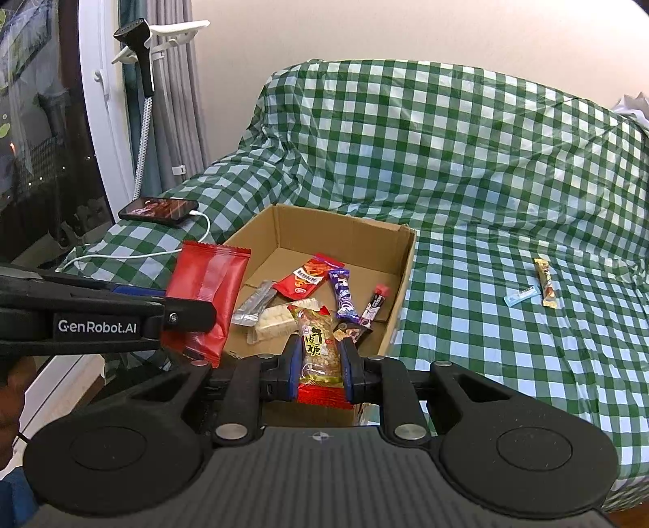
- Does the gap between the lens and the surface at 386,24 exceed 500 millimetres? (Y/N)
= Y
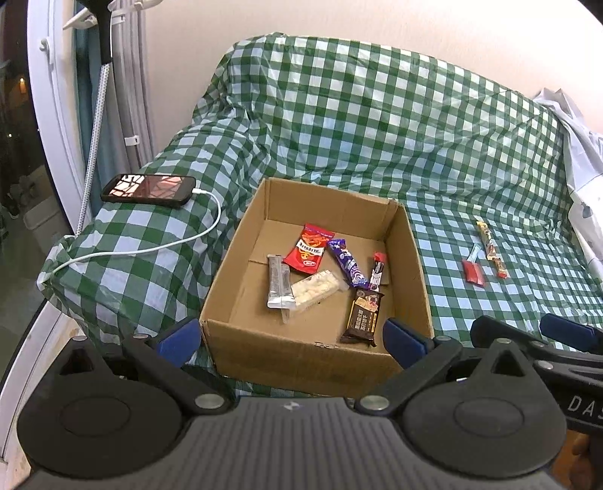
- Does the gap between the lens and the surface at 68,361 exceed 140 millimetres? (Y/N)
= N
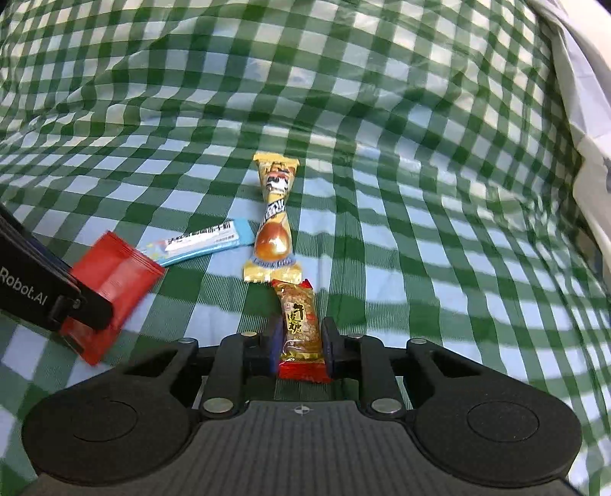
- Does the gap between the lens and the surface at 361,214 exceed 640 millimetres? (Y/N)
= N
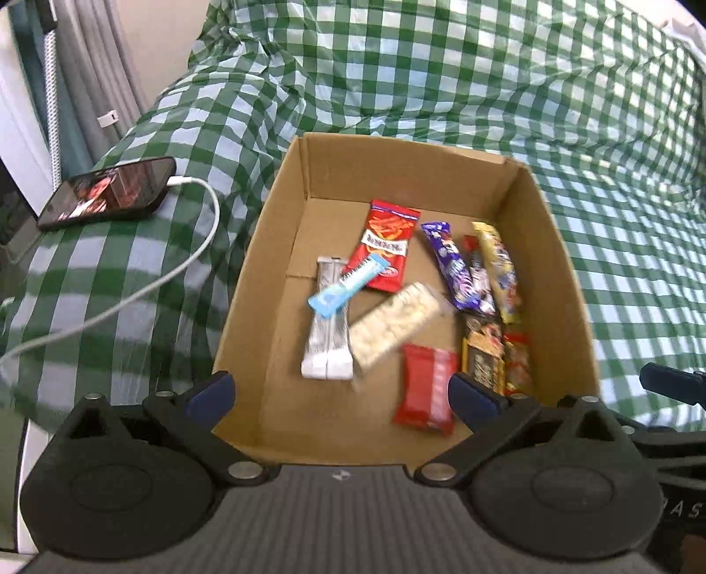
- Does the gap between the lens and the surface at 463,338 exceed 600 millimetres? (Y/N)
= N
